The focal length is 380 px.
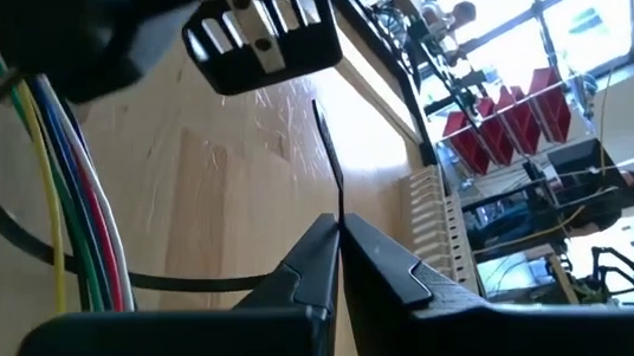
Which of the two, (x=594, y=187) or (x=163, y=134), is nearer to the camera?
(x=163, y=134)

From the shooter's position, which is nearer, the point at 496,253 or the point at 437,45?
the point at 437,45

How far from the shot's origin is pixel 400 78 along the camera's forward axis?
0.645 metres

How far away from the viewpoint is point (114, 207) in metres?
0.143

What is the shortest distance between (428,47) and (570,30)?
1.937 meters

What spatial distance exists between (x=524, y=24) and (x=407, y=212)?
151.14 inches

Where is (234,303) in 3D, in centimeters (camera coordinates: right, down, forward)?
(-3.7, 5.6, 17.3)

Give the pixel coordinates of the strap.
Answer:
(340, 182)

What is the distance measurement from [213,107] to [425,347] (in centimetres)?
19.0

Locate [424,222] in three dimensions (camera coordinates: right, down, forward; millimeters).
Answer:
(102, 43, 373)

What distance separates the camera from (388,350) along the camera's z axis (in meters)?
0.067

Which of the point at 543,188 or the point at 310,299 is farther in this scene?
the point at 543,188

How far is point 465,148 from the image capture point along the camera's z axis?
3.583m

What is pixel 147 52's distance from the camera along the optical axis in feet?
0.153

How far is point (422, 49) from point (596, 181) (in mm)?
1513

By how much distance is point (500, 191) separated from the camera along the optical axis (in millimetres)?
3402

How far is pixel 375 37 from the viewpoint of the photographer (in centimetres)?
57.4

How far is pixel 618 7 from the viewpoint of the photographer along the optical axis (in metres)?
3.181
